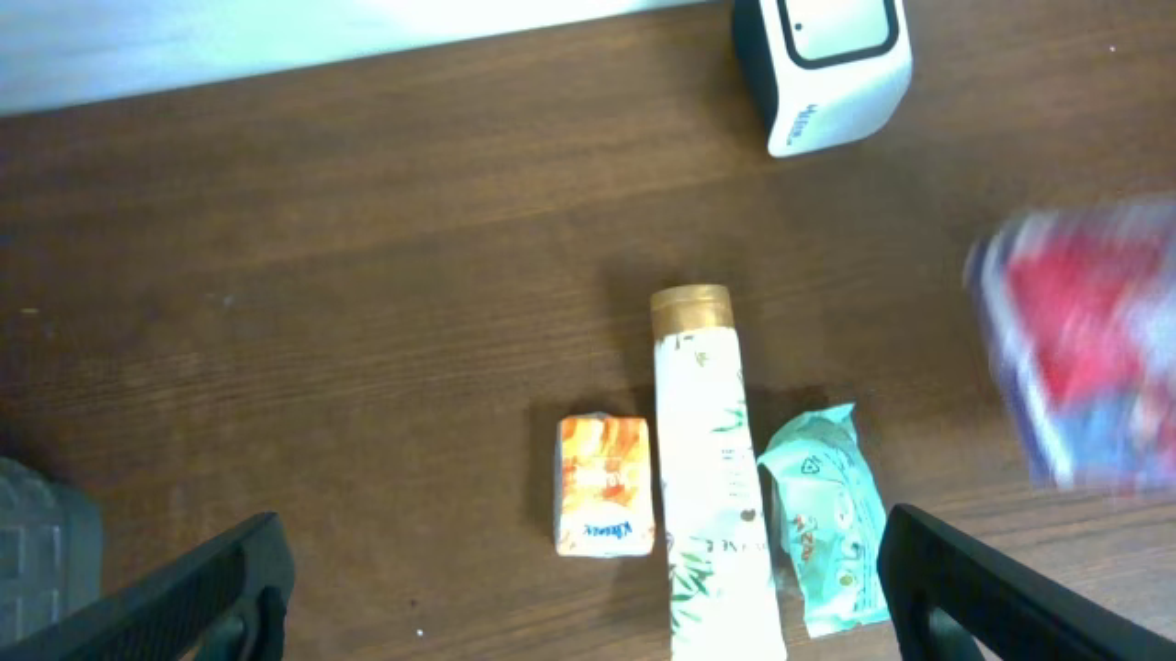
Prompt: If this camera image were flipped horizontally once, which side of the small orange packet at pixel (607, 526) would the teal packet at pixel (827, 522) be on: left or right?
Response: left

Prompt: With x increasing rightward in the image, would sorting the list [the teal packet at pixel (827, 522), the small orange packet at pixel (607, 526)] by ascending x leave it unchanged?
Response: no

